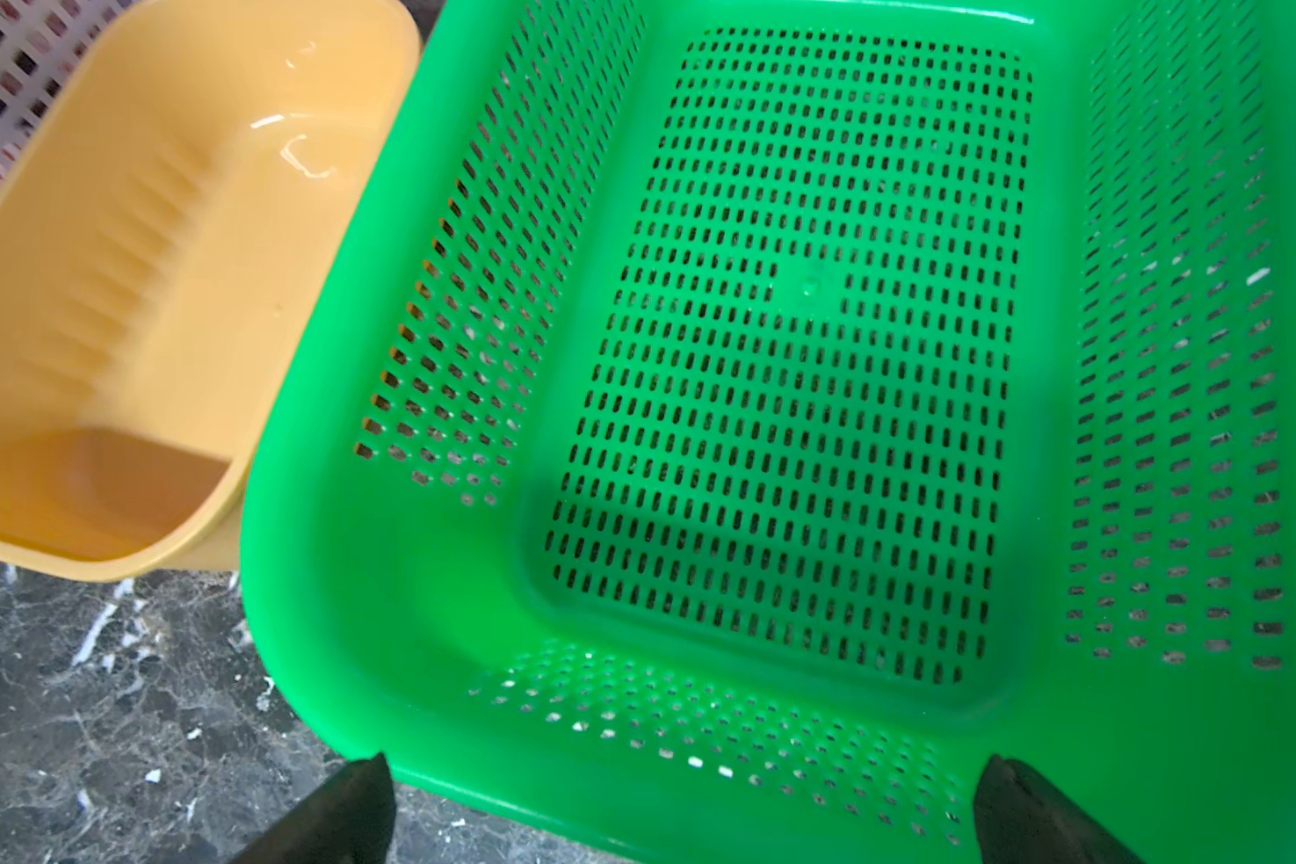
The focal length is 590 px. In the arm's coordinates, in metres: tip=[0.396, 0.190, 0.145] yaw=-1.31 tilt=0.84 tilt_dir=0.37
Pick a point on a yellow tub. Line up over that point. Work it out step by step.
Yellow tub: pixel (81, 382)
Going straight down, the gripper lands at: (702, 763)
Offset right in the picture ≈ -0.289 m
Offset up in the picture ≈ 0.134 m
Picture right, in the arm's axes = (cos(yaw), sin(yaw)) = (cos(-1.31), sin(-1.31)) = (0.258, -0.966)
Picture up, in the arm's axes = (-sin(yaw), cos(yaw)) = (0.966, 0.258)
Move = offset right × picture right + offset up × picture up = -0.289 × (0.258, -0.966) + 0.134 × (0.966, 0.258) = (0.055, 0.314) m
Target = tip + move = (0.396, 0.190) + (0.055, 0.314) = (0.451, 0.504) m
Distance to move = √(0.055² + 0.314²) = 0.319 m
Lined up already (within 0.02 m)? 0.319 ≥ 0.02, so no
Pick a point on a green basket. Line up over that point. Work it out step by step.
Green basket: pixel (842, 433)
Going straight down, the gripper lands at: (702, 763)
Offset right in the picture ≈ 0.050 m
Offset up in the picture ≈ 0.106 m
Picture right, in the arm's axes = (cos(yaw), sin(yaw)) = (cos(-1.31), sin(-1.31)) = (0.258, -0.966)
Picture up, in the arm's axes = (-sin(yaw), cos(yaw)) = (0.966, 0.258)
Move = offset right × picture right + offset up × picture up = 0.050 × (0.258, -0.966) + 0.106 × (0.966, 0.258) = (0.115, -0.021) m
Target = tip + move = (0.396, 0.190) + (0.115, -0.021) = (0.511, 0.169) m
Distance to move = √(0.115² + (-0.021)²) = 0.117 m
Lined up already (within 0.02 m)? 0.117 ≥ 0.02, so no
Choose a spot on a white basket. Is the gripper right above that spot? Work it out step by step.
White basket: pixel (16, 38)
Going straight down, the gripper lands at: (702, 763)
Offset right in the picture ≈ -0.278 m
Offset up in the picture ≈ 0.241 m
Picture right, in the arm's axes = (cos(yaw), sin(yaw)) = (cos(-1.31), sin(-1.31)) = (0.258, -0.966)
Picture up, in the arm's axes = (-sin(yaw), cos(yaw)) = (0.966, 0.258)
Move = offset right × picture right + offset up × picture up = -0.278 × (0.258, -0.966) + 0.241 × (0.966, 0.258) = (0.161, 0.331) m
Target = tip + move = (0.396, 0.190) + (0.161, 0.331) = (0.557, 0.521) m
Distance to move = √(0.161² + 0.331²) = 0.368 m
Lined up (within 0.02 m)? 0.368 ≥ 0.02, so no
